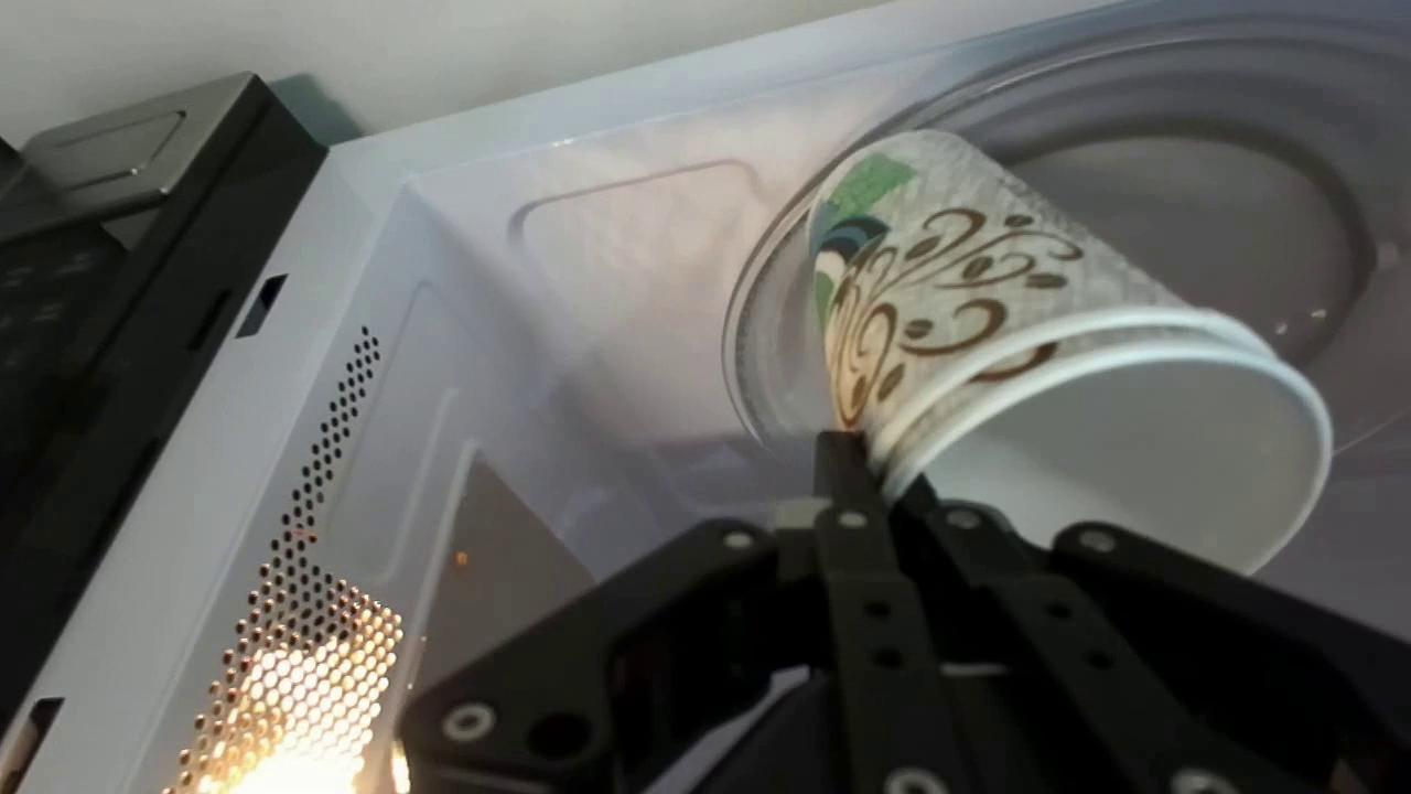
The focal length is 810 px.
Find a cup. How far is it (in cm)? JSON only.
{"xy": [1080, 356], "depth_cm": 13.6}
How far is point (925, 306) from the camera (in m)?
0.161
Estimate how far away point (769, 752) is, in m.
0.084
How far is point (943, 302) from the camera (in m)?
0.159
